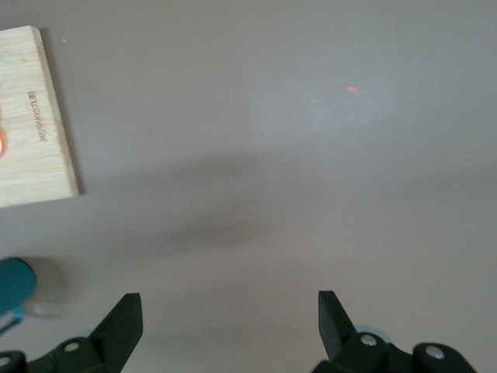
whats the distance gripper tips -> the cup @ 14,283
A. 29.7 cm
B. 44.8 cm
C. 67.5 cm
B
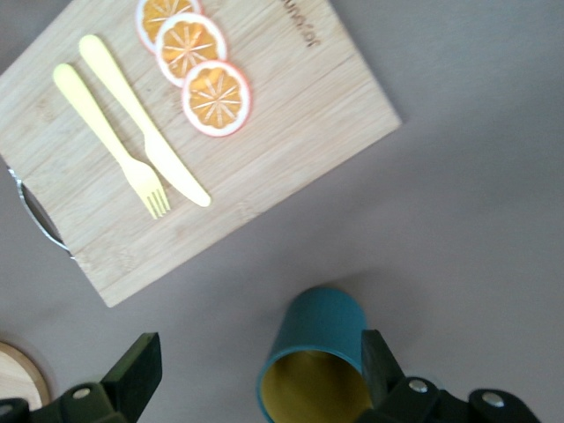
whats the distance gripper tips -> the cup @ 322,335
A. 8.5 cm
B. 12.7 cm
A
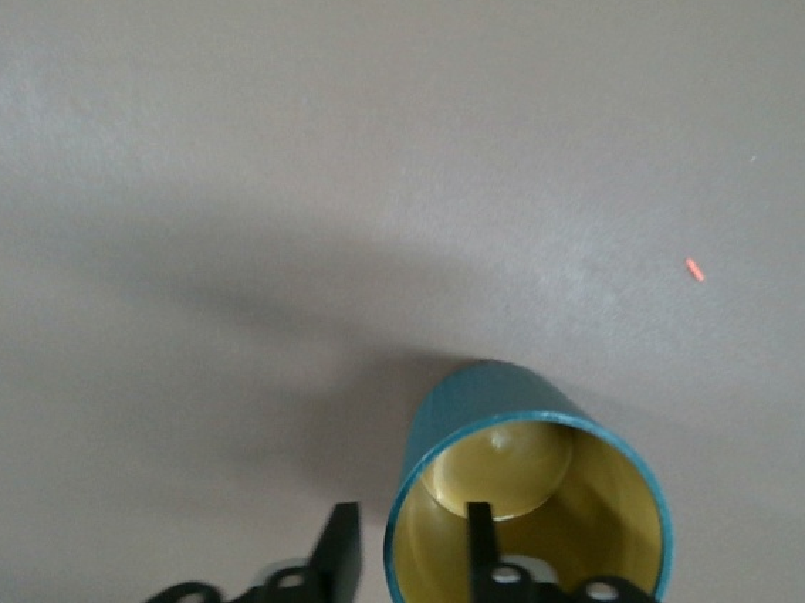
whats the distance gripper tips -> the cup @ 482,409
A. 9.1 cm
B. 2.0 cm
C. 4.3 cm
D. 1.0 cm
C
